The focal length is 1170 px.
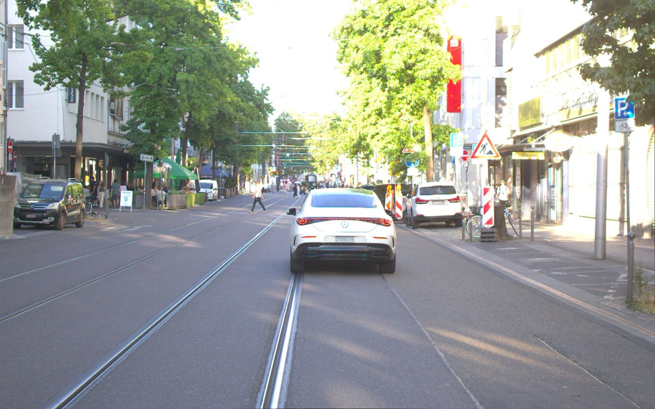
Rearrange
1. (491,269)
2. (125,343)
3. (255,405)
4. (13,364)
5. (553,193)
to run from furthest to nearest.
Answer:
(553,193) → (491,269) → (125,343) → (13,364) → (255,405)

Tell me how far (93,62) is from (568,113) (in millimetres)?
21275

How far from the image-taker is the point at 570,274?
68.2 feet

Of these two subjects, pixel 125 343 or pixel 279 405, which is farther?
pixel 125 343

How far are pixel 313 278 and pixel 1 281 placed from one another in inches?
191

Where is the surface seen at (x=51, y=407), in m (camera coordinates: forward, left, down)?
(7.94, 1.86, 1.40)

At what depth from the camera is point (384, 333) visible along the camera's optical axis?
1207 centimetres

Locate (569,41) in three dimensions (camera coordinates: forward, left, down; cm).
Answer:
(4249, -888, -573)

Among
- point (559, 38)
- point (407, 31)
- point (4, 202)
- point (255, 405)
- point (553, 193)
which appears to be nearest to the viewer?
point (255, 405)

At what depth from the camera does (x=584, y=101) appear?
3863 centimetres

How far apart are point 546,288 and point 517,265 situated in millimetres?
4911

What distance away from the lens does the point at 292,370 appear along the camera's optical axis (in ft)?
31.5

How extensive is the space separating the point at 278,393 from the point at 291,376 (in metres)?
0.65

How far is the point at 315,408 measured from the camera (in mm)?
7927

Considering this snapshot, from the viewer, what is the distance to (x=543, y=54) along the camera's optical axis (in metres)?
46.4

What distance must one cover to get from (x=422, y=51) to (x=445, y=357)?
39410 mm

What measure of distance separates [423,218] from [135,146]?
107 feet

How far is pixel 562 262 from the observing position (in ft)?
76.8

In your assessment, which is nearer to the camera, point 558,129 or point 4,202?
point 4,202

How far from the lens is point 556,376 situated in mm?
9621

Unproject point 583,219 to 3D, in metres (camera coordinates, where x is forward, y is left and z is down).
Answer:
(41.24, -9.09, 0.67)

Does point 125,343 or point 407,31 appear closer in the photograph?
point 125,343

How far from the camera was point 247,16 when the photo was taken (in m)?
71.1
